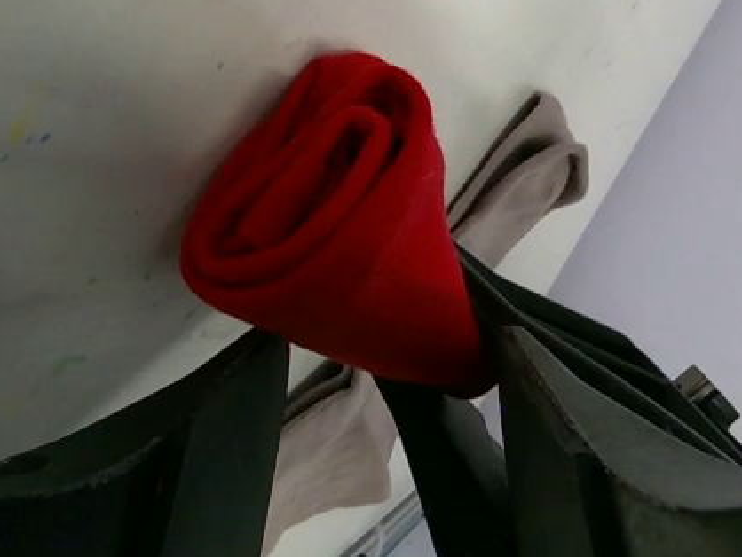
### A rangefinder aimed at the red sock at <320, 219> accidentally measured the roll at <526, 172> instead. Is the resulting reading for the red sock at <320, 219> too high or too low?
Options: too high | too low
too high

### To widen the gap between the roll at <526, 172> and the red sock at <320, 219> by nudging only the red sock at <320, 219>, which side of the red sock at <320, 219> do you touch, right or left, in the camera's view?
Options: left | right
right

### If things can only be pushed rightward in the camera's view, which of the roll at <526, 172> or the red sock at <320, 219> should be pushed to widen the gap between them?
Options: the red sock | the roll
the roll

